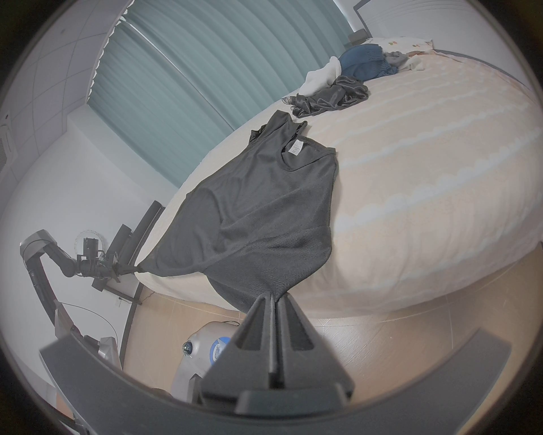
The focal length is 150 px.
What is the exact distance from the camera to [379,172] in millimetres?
131

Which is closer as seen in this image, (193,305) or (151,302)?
(193,305)

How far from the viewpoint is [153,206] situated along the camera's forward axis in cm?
199.9

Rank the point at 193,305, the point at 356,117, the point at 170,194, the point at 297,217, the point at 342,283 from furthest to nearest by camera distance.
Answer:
the point at 170,194 > the point at 193,305 > the point at 356,117 > the point at 297,217 > the point at 342,283

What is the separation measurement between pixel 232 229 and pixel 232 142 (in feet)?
2.776

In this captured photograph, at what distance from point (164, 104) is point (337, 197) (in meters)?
2.337

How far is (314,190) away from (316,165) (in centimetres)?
5.2

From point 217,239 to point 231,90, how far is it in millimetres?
1794

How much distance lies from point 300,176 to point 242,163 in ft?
0.751

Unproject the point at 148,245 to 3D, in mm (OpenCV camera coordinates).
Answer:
(-695, 159, 676)

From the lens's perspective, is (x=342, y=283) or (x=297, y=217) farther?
(x=297, y=217)

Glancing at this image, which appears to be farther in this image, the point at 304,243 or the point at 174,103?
the point at 174,103

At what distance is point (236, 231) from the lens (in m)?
0.209

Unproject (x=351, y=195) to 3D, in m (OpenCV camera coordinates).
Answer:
(0.083, -0.023, 0.140)

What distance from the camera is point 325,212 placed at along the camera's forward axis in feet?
0.456

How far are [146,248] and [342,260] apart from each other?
986 mm

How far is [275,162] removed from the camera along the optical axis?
0.276 m

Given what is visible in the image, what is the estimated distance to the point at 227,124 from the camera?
157.0 cm

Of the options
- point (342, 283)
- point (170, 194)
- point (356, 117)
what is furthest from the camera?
point (170, 194)

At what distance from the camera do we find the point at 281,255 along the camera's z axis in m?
0.131

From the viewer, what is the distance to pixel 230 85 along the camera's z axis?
4.027 ft

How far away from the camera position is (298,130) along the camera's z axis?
29.3 cm

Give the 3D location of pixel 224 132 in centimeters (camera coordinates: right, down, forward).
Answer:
(-59.2, -107.4, 165.6)
